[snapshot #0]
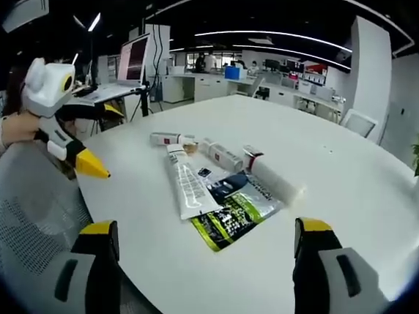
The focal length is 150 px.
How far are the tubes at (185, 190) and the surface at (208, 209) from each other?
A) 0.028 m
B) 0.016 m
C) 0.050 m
C
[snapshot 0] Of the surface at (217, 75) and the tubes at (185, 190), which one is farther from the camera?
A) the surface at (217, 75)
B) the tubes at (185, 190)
A
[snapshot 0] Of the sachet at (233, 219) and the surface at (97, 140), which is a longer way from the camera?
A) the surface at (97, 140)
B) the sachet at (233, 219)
A
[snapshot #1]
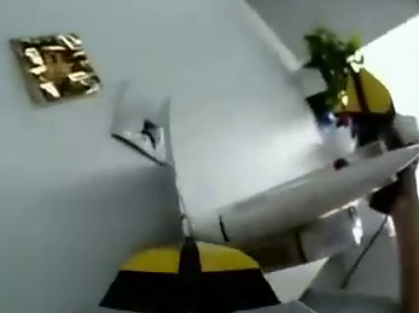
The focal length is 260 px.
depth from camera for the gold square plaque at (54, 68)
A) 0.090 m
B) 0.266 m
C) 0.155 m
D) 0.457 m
C
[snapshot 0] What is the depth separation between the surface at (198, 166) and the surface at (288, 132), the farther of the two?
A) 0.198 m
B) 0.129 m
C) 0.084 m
A
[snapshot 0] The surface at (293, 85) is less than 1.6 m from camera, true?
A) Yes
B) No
B
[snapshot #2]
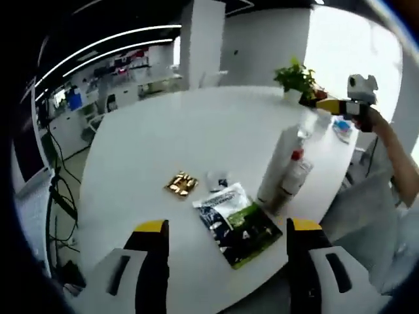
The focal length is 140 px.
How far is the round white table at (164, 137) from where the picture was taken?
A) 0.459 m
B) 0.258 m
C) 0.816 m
A
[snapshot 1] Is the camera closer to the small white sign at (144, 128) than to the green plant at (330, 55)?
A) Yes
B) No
A
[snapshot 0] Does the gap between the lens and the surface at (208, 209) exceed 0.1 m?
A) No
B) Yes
B
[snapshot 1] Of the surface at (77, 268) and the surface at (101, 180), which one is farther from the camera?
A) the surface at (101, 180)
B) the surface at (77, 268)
A
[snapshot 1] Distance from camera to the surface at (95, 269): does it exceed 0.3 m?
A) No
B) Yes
A
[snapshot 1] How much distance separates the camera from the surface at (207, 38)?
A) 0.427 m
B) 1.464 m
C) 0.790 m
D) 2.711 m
A
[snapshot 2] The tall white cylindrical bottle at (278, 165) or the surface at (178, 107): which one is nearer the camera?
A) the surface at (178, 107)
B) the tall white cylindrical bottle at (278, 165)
B
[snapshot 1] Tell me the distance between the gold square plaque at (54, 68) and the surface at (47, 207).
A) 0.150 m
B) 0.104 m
B
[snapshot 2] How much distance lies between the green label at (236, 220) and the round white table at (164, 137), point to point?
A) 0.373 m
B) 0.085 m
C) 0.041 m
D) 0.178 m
A
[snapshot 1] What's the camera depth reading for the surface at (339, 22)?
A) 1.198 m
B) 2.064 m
B
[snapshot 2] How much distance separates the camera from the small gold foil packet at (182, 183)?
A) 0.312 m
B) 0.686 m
A
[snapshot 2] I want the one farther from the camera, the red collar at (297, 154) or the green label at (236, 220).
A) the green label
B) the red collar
A
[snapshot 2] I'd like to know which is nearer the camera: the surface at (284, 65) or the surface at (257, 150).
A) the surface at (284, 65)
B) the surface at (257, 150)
B
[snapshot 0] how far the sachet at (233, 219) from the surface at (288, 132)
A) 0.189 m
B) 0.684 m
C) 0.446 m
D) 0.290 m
C
